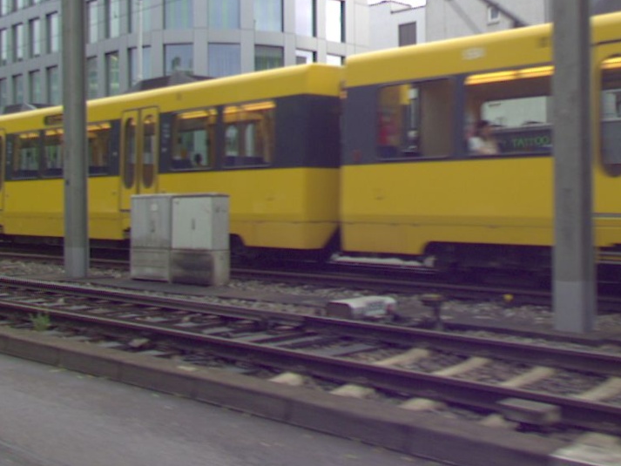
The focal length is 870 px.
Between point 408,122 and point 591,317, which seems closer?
point 591,317

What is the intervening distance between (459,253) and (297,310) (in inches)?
95.0

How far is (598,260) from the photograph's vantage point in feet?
28.6

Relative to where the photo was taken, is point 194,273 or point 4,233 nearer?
point 194,273

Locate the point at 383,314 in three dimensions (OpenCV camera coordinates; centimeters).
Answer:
(86, 90, 1006)

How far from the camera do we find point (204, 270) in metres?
13.6

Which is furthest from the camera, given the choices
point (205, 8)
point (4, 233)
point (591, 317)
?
point (205, 8)

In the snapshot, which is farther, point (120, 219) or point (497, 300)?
point (120, 219)

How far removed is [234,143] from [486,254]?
8.60 metres

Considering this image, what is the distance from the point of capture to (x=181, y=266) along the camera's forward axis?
46.1ft

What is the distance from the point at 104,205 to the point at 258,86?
218 inches

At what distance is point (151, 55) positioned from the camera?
51.7 metres

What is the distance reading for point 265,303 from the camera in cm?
1177

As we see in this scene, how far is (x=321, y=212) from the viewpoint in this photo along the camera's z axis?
542 inches

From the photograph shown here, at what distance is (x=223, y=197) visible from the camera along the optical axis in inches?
534

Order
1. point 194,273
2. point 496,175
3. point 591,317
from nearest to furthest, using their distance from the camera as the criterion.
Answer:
1. point 591,317
2. point 496,175
3. point 194,273

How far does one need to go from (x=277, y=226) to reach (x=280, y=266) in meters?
1.07

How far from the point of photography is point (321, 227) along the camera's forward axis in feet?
45.4

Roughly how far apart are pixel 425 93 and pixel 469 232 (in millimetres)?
2028

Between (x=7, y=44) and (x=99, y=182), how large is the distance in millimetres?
49300

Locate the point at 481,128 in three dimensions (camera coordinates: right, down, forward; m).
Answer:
(2.77, -1.64, 13.74)

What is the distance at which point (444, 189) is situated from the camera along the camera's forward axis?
38.9 feet

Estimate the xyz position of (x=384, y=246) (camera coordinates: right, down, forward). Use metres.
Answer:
(1.28, 0.23, 14.74)
